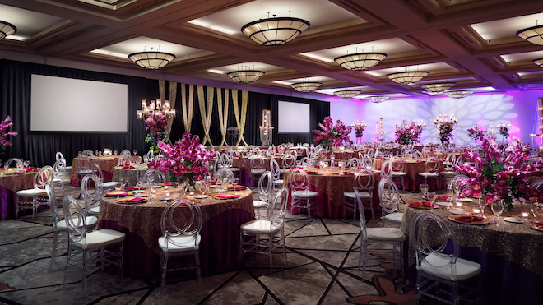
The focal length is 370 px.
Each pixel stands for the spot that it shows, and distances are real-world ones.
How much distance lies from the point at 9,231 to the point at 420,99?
19660 millimetres

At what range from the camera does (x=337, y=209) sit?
6.23m

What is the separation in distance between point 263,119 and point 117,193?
39.9ft

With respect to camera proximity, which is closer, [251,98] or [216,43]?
[216,43]

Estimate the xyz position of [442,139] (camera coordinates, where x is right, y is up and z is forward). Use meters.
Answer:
(5.40, 0.42, 11.55)

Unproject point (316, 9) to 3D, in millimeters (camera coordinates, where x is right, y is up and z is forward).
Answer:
(813, 2595, 6625)

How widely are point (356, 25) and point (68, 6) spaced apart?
518 centimetres

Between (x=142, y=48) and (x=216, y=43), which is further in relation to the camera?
(x=142, y=48)

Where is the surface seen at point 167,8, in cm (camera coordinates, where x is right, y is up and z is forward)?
(-166, 229, 582)

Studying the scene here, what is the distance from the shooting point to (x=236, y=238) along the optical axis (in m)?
4.04

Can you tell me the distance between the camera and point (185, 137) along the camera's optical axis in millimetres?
4098

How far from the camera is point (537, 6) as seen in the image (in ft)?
18.6

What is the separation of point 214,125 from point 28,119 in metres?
6.61

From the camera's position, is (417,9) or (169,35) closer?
(417,9)

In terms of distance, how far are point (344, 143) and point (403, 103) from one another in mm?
4231

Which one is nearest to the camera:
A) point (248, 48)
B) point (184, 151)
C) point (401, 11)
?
point (184, 151)

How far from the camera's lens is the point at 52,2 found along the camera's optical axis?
5.73m

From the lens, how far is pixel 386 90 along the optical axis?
1739 centimetres

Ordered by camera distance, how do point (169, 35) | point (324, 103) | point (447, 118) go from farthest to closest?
point (324, 103)
point (447, 118)
point (169, 35)

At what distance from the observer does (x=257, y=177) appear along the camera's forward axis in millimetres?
9789

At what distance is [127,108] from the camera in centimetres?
1179

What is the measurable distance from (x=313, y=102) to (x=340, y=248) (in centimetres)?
1526

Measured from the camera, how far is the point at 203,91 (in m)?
14.3
